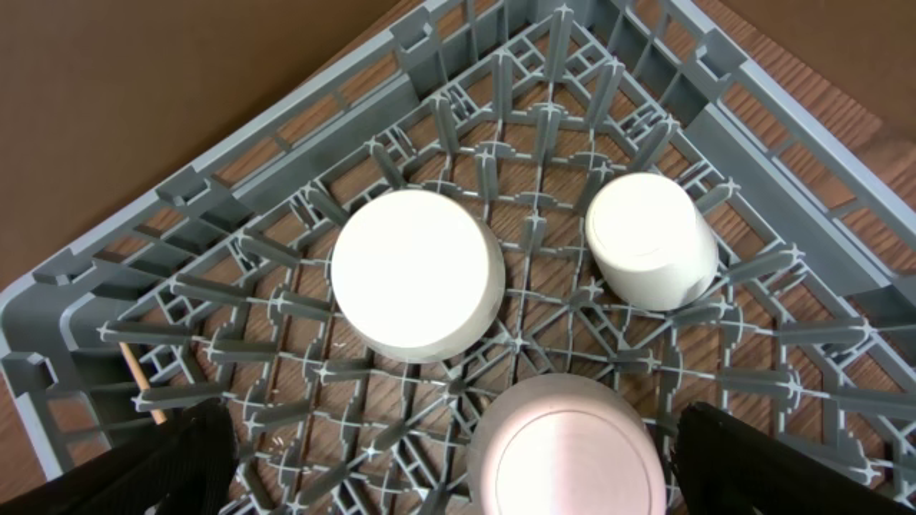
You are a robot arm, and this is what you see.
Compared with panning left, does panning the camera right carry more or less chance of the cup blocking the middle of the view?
more

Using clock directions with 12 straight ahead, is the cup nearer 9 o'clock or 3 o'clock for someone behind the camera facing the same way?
3 o'clock

